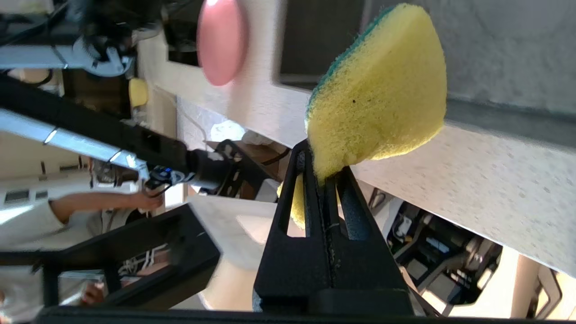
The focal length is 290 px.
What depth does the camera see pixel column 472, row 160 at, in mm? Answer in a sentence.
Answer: From where the picture was taken, pixel column 472, row 160 is about 291 millimetres away.
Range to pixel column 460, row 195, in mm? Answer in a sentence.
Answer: The z-distance from the camera to pixel column 460, row 195 is 304 millimetres.
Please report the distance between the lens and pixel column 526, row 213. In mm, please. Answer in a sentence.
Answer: The distance between the lens and pixel column 526, row 213 is 261 millimetres.
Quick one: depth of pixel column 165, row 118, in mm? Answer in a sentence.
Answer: Pixel column 165, row 118 lies at roughly 1308 millimetres from the camera.
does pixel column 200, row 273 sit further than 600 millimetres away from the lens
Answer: No
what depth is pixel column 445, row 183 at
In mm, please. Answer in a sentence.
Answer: The distance from the camera to pixel column 445, row 183 comes out to 314 millimetres.
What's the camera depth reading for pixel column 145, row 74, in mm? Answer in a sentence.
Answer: In camera coordinates, pixel column 145, row 74 has a depth of 1246 millimetres.
